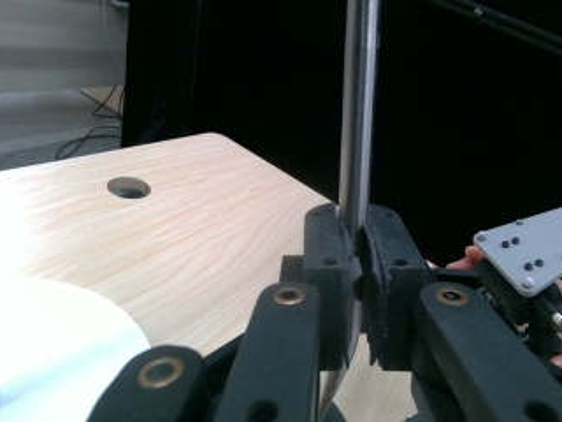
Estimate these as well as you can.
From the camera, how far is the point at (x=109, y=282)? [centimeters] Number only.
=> 36.2
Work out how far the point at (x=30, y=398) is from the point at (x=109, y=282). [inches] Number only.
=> 4.7
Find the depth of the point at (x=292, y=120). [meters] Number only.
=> 1.383
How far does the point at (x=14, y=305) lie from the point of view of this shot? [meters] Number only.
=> 0.305
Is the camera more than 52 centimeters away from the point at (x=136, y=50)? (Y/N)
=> Y.
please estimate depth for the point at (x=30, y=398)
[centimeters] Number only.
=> 25.5
